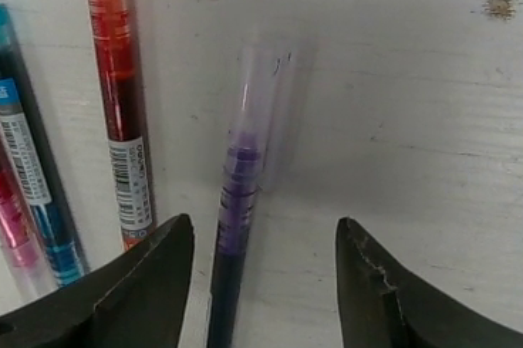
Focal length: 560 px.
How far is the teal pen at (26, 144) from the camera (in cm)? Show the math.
True size ≈ 1.1 cm
Edges: (9, 150), (46, 138)
Apparent size = √((46 − 9)² + (150 − 138)²) = 39 px
Depth = focal length × true size / apparent size = 560 × 1.1 / 39 = 15.8 cm
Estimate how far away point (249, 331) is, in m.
0.191
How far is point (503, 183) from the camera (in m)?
0.148
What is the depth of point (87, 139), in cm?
16.8
